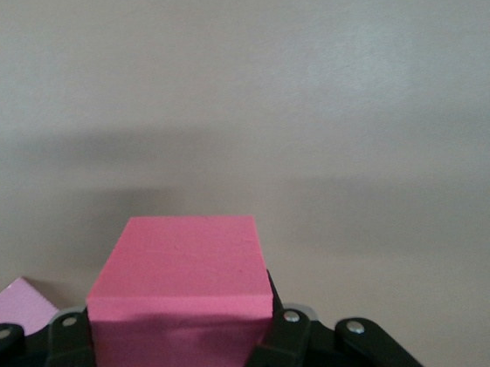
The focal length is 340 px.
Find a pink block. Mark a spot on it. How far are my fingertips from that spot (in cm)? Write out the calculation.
Where the fingertips would meet: at (190, 281), depth: about 16.4 cm
Pink block: at (180, 296), depth: about 10.5 cm
Ahead = object depth - fingertip depth = 10.5 - 16.4 = -5.9 cm
Right of the fingertips: about 0.1 cm
Down from the fingertips: about -1.7 cm
Distance = sqrt(ahead^2 + right^2 + down^2) = sqrt((-5.9)^2 + 0.1^2 + (-1.7)^2) = 6.1 cm
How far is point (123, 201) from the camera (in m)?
0.32
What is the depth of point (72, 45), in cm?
29.7
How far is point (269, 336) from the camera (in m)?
0.10
